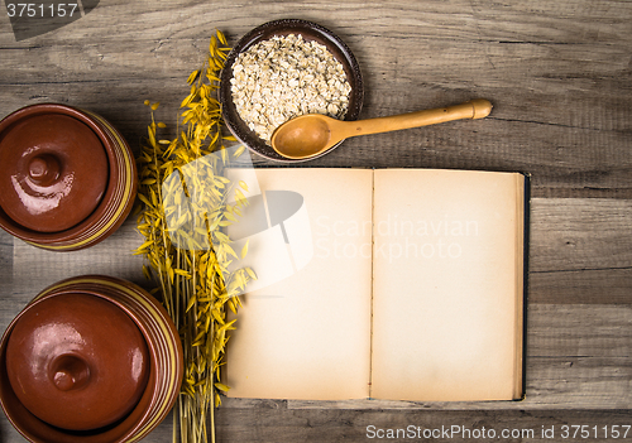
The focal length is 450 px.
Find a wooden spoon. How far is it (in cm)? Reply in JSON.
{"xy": [334, 131], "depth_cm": 42.1}
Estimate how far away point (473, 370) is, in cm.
46.2
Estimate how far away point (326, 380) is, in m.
0.46
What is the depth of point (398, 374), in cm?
45.9
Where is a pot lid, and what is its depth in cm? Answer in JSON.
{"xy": [77, 361], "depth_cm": 33.7}
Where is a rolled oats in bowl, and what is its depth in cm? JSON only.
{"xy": [287, 83], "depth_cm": 42.0}
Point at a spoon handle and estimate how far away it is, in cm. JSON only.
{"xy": [417, 119], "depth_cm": 42.8}
